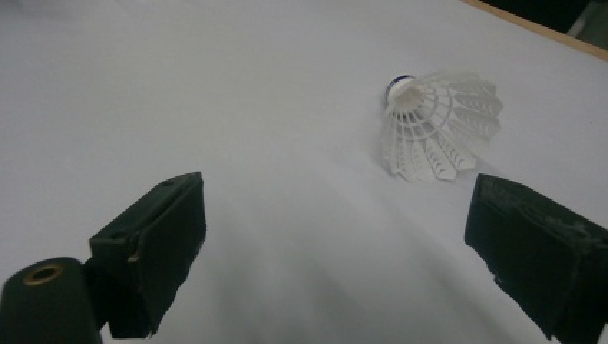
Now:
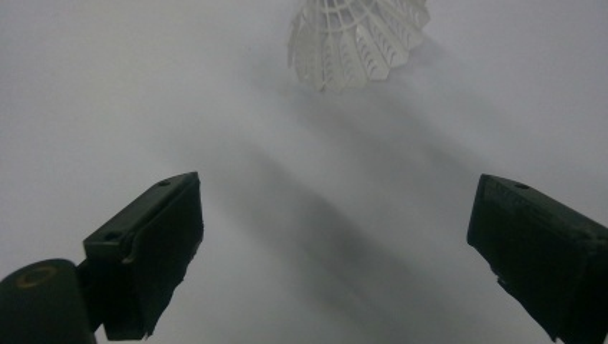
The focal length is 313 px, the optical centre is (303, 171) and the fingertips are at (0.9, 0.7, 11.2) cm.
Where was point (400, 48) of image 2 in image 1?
[468, 155]
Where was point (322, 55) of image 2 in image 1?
[397, 151]
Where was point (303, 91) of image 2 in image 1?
[378, 172]
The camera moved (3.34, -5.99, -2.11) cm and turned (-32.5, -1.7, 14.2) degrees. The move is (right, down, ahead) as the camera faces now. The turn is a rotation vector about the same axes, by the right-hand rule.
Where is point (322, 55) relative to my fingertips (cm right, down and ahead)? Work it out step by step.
Same point in image 1: (397, 151)
Lens distortion: small
Without the rotation = (397, 151) rotated by (32.5, 1.7, -14.2) degrees = (397, -91)
Disparity in y = -91 − 55 = -146 px
Pixels from centre = -91 − 171 = -262 px
Depth = (focal length × move down − pixels from centre × move ahead) ÷ disparity = (313 × (-5.99) − (-262) × (-2.11)) ÷ (-146) = (-1874.87 − 552.82) ÷ (-146) = -2427.69 ÷ (-146) = 16.6 cm
Right of the camera = (x − centre x) × depth ÷ focal length = (322 − 303) × 16.6 ÷ 313 = 1.0 cm
Down from the camera = (y − centre y) × depth ÷ focal length = (55 − 171) × 16.6 ÷ 313 = -6.2 cm
Offset = (right, down, depth) − fingertips = (1.0, -6.2, 16.6) − (0.9, 0.7, 11.2) = (0.1, -6.9, 5.4) cm
Is that point where the fingertips would close? no
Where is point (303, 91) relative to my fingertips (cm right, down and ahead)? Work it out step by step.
Same point in image 1: (378, 172)
Lens distortion: small
Without the rotation = (378, 172) rotated by (32.5, 1.7, -14.2) degrees = (376, -52)
Disparity in y = -52 − 91 = -143 px
Pixels from centre = -52 − 171 = -223 px
Depth = (focal length × move down − pixels from centre × move ahead) ÷ disparity = (313 × (-5.99) − (-223) × (-2.11)) ÷ (-143) = (-1874.87 − 470.53) ÷ (-143) = -2345.4 ÷ (-143) = 16.4 cm
Right of the camera = (x − centre x) × depth ÷ focal length = (303 − 303) × 16.4 ÷ 313 = 0.0 cm
Down from the camera = (y − centre y) × depth ÷ focal length = (91 − 171) × 16.4 ÷ 313 = -4.2 cm
Offset = (right, down, depth) − fingertips = (0.0, -4.2, 16.4) − (0.9, 0.7, 11.2) = (-0.9, -4.9, 5.2) cm
Is that point where the fingertips would close? no
